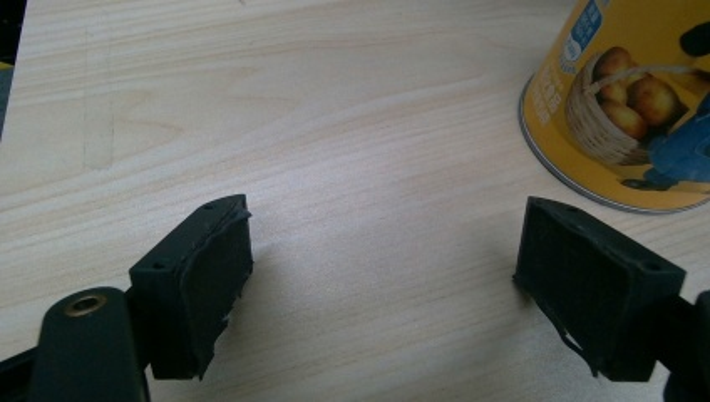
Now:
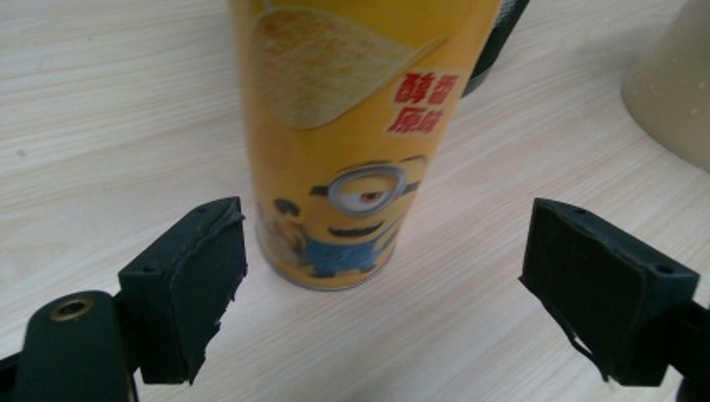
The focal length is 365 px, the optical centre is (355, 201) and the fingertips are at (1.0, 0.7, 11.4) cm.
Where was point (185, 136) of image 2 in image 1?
[415, 1]
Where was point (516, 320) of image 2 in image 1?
out of view
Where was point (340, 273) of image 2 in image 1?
[673, 186]
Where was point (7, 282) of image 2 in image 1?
[237, 131]
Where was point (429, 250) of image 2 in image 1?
out of view
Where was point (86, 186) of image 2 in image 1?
[309, 42]
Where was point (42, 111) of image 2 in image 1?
out of view
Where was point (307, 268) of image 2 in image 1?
[632, 170]
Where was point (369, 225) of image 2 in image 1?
out of view
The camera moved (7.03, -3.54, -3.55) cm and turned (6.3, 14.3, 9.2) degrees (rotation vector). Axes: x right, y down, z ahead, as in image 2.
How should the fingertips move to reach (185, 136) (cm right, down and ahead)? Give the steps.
Same point in image 1: (415, 1)
Lens distortion: small
Without the rotation = (415, 1) rotated by (-6.3, -14.3, -9.2) degrees = (295, 51)
Disparity in x = 295 − 185 = 110 px
Pixels from centre = 295 − 355 = -60 px
Depth = (focal length × move right − pixels from centre × move ahead) / disparity = (365 × 7.03 − (-60) × (-3.55)) / 110 = (2565.95 − 213) / 110 = 2352.95 / 110 = 21.4 cm
Right of the camera = (x − centre x) × depth / focal length = (185 − 355) × 21.4 / 365 = -10.0 cm
Down from the camera = (y − centre y) × depth / focal length = (136 − 201) × 21.4 / 365 = -3.8 cm
From the fingertips = (right, down, depth) − fingertips = (-10.0, -3.8, 21.4) − (1.0, 0.7, 11.4) = (-11.0, -4.5, 10.0) cm
Between the fingers? no
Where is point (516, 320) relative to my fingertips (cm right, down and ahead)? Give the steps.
Same point in image 1: out of view, so can't triangulate
Depth ≈ 16.9 cm
Right of the camera = (x − centre x) × depth / focal length = (516 − 355) × 16.9 / 365 = 7.5 cm
Down from the camera = (y − centre y) × depth / focal length = (320 − 201) × 16.9 / 365 = 5.5 cm
From the fingertips = (right, down, depth) − fingertips = (7.5, 5.5, 16.9) − (1.0, 0.7, 11.4) = (6.5, 4.8, 5.5) cm
Between the fingers? no
